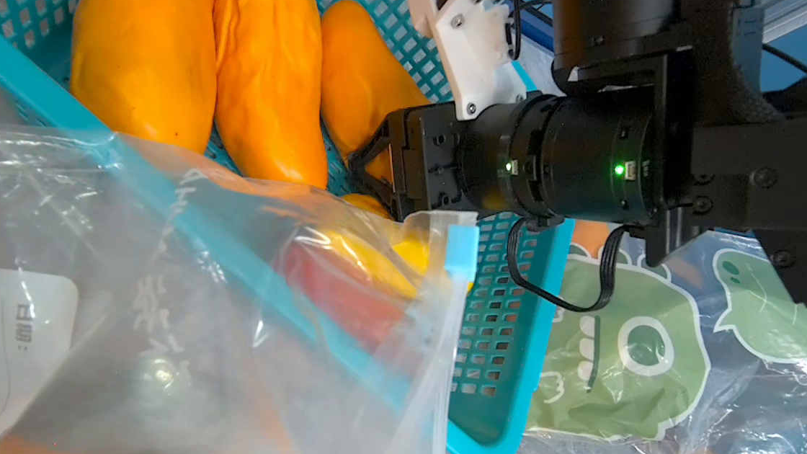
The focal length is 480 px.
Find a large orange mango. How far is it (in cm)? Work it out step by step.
Location: (141, 23)
Endpoints: (73, 34), (213, 39)
Span in the image = √((213 − 73)² + (39 − 34)²) = 140 px
Actual span ≈ 6.9 cm
Depth = focal length × actual span / span in the image = 480 × 6.9 / 140 = 23.7 cm
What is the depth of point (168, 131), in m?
0.231
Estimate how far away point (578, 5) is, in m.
0.189
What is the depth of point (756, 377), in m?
0.395
